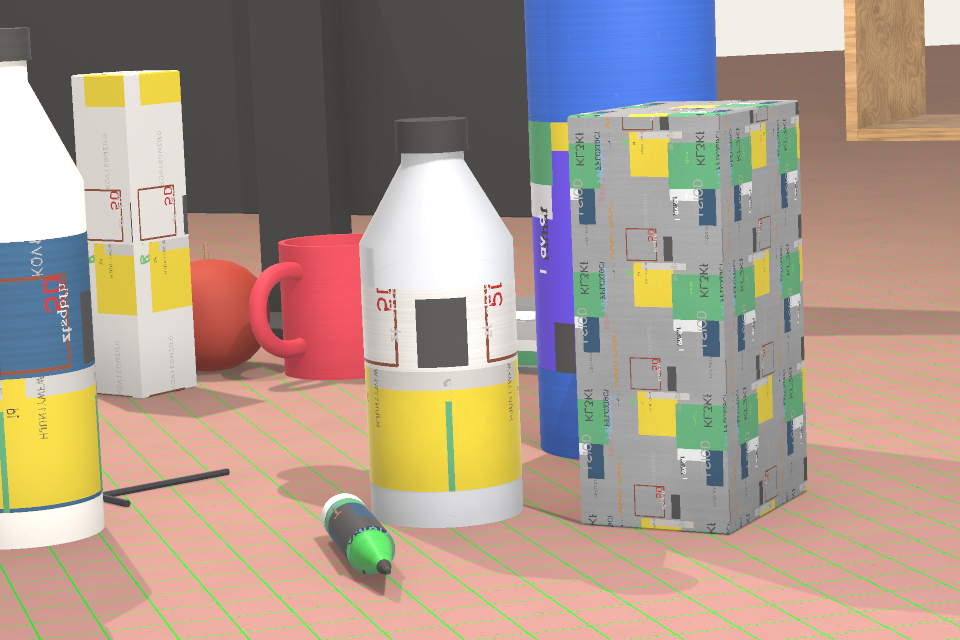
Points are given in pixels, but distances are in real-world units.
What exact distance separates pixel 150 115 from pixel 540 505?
0.419m

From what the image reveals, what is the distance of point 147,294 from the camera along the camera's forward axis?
4.579 feet

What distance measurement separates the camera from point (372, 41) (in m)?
1.632

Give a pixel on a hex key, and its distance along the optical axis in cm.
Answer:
(158, 484), 114.8 cm

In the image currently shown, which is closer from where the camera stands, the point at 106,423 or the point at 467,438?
the point at 467,438

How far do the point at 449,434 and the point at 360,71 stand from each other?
25.15 inches

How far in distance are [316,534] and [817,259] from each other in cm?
94.5

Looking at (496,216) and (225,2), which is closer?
(496,216)

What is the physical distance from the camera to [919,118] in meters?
3.285

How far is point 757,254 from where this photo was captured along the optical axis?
102.6cm

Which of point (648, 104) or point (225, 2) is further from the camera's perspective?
point (225, 2)

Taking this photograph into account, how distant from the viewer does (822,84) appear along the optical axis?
4565mm

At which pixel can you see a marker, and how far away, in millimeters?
(358,534), 964 millimeters

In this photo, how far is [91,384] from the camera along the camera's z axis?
105.4 cm

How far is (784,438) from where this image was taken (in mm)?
1059

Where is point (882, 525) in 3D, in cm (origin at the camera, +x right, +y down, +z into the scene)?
(16.0, 8.2, 101.5)

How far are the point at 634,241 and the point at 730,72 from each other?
4252 mm

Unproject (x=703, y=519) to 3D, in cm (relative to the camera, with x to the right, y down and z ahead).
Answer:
(8.9, 7.9, 101.2)

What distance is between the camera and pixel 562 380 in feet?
3.861
